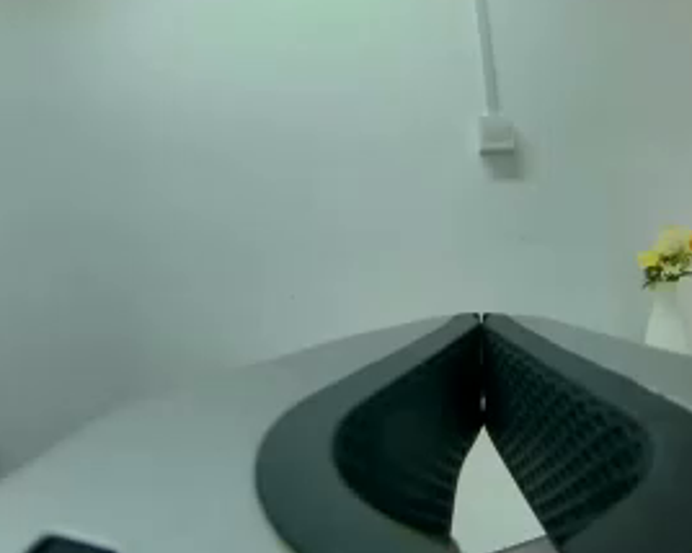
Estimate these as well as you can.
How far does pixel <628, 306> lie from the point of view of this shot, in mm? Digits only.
868
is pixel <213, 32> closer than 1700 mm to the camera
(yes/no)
yes
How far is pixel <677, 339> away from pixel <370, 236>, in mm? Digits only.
730
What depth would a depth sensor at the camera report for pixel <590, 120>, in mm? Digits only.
810
